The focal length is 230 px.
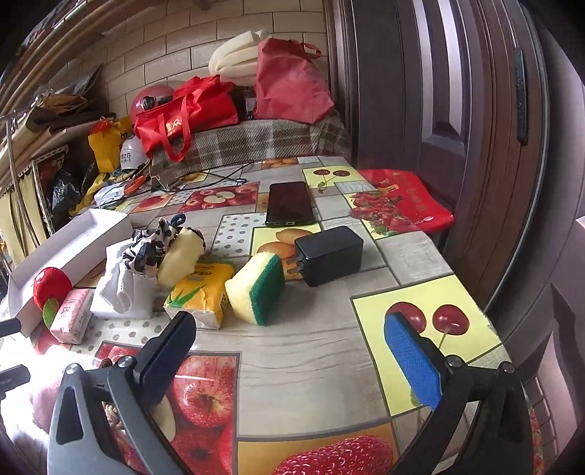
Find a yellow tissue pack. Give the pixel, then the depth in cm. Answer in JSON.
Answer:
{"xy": [201, 292], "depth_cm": 18.7}

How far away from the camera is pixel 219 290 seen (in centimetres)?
19.3

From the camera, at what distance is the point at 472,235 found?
0.281 m

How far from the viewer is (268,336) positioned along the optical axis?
0.180 m

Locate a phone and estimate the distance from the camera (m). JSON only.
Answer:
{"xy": [288, 203], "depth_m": 0.378}

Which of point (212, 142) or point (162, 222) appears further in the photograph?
point (212, 142)

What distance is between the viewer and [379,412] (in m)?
0.114

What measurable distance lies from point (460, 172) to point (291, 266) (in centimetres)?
50.0

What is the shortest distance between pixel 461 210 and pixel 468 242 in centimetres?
20.4

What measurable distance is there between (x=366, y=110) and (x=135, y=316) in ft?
2.601

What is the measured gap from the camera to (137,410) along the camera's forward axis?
40 mm

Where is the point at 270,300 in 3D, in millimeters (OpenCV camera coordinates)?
(-17, 46, 195)

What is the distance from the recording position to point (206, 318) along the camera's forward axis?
0.577 feet

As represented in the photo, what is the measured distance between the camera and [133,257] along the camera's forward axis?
173mm

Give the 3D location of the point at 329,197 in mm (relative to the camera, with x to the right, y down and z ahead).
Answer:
(72, -91, 397)

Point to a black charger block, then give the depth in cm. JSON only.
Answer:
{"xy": [329, 255], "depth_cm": 21.3}

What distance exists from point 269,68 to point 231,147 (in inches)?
12.11

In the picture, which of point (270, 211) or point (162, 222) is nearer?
point (162, 222)

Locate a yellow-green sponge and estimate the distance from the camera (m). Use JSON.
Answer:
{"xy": [255, 288], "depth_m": 0.172}

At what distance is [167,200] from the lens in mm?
467

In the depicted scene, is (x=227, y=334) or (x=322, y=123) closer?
(x=227, y=334)
